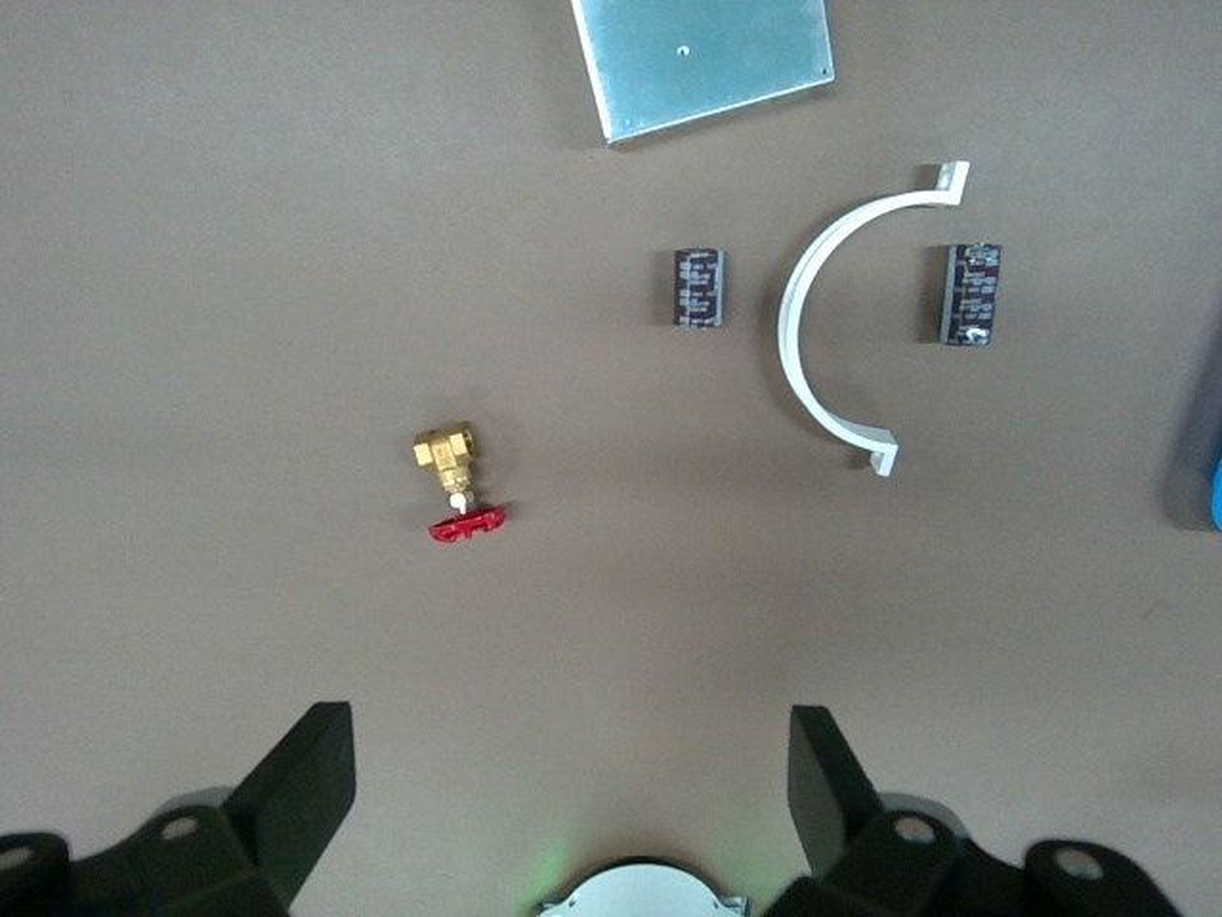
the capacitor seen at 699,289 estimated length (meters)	0.05
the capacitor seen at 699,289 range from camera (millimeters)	451
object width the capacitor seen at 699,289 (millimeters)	29
